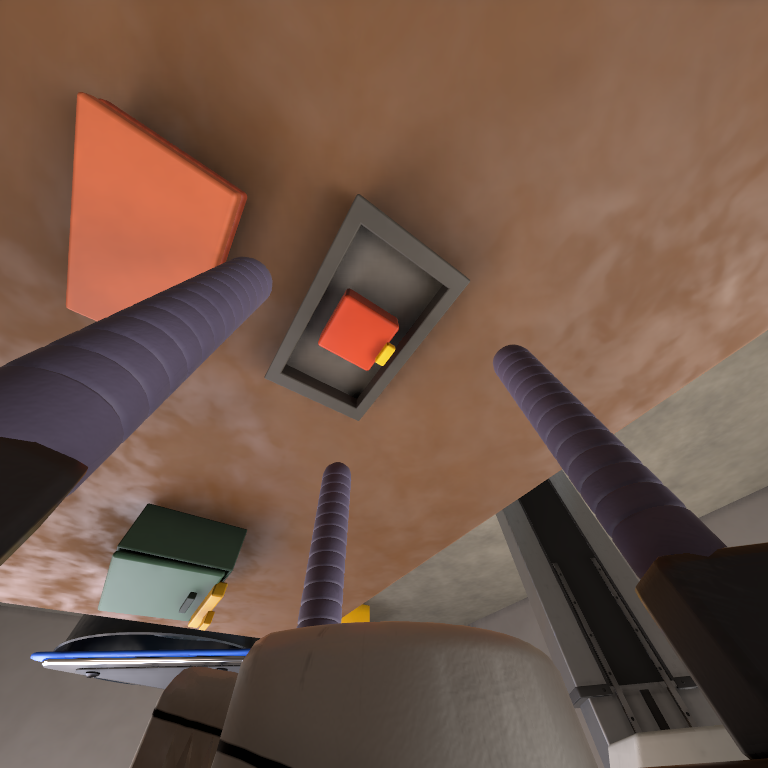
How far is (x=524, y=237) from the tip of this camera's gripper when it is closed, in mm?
119

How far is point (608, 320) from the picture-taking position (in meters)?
0.190

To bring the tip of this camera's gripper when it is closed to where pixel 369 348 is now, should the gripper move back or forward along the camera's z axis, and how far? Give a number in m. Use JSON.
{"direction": "forward", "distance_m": 0.029}

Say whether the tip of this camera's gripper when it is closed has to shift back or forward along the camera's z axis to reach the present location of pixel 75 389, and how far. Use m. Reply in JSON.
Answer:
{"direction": "back", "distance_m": 0.104}

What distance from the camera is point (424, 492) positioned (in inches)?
11.37

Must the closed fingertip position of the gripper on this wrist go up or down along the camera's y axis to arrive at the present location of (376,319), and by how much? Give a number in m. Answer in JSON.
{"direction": "up", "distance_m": 0.034}

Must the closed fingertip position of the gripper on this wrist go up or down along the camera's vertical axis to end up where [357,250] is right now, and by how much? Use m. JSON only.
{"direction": "up", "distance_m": 0.071}

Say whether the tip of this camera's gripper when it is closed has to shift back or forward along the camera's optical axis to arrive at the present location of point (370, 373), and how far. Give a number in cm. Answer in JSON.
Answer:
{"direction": "forward", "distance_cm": 5.8}

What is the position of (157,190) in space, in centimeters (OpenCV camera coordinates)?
(-9.9, -8.5, 12.3)

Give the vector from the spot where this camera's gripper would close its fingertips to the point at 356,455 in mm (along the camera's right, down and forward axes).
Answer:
(-18, 67, 113)

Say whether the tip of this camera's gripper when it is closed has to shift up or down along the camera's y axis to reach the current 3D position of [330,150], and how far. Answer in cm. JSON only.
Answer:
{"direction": "up", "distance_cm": 10.9}

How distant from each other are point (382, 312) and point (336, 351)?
0.036m

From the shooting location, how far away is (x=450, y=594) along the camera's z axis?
2443 mm

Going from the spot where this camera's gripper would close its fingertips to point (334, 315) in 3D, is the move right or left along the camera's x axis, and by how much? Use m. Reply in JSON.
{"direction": "left", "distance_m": 0.021}

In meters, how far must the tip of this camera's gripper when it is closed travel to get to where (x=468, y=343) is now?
0.089

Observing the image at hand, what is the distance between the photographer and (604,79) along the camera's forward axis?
12.5 cm

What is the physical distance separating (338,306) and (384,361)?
4.1 centimetres

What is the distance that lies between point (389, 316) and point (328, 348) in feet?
0.135

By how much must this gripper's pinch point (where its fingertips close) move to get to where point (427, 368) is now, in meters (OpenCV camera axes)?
(0.039, -0.009, 0.065)

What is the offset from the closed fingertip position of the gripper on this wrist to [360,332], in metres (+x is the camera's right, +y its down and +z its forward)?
(-0.007, -0.028, 0.023)
